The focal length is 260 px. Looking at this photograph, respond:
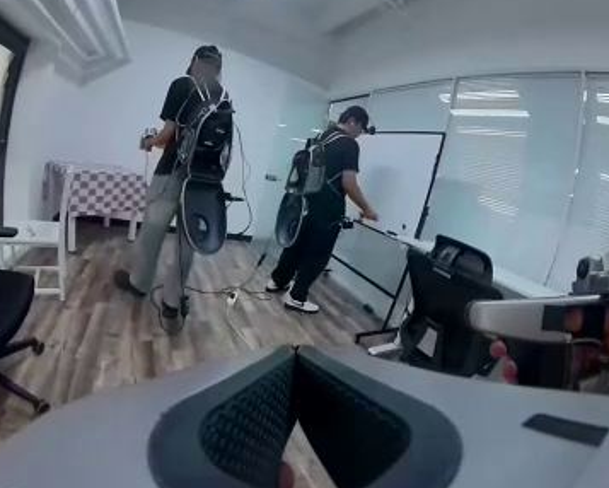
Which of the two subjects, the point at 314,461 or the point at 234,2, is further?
the point at 234,2

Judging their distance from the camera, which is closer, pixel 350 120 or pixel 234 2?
pixel 350 120

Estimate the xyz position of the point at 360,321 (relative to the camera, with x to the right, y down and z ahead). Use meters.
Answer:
(0.516, 0.717, 2.314)

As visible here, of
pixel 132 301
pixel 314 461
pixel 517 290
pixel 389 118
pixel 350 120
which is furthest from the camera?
pixel 389 118

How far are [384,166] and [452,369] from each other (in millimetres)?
1685

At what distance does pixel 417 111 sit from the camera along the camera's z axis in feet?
7.438

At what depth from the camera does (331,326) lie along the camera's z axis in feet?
6.929

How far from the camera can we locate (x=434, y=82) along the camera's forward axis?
2091 mm

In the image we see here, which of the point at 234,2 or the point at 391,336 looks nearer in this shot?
the point at 391,336

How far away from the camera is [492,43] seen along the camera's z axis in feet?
5.133

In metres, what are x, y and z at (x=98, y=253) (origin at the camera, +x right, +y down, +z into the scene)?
(-1.926, 0.121, 2.017)

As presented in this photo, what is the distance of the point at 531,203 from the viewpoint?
57.63 inches

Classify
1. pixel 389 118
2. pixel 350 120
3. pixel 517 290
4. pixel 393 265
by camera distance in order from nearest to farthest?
pixel 517 290 < pixel 350 120 < pixel 393 265 < pixel 389 118

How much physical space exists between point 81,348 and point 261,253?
7.958ft

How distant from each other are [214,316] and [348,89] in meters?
3.203

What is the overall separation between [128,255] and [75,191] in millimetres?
778

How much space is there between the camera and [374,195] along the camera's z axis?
2281 millimetres

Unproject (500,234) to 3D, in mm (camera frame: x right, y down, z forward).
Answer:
(1438, -46, 1644)

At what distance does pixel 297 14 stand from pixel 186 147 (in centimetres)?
319.5

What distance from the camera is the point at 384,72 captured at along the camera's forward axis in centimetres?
259.6

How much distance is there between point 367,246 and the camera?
247.1 cm

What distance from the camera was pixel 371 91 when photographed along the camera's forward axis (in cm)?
277.5

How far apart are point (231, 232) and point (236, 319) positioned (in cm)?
191.6
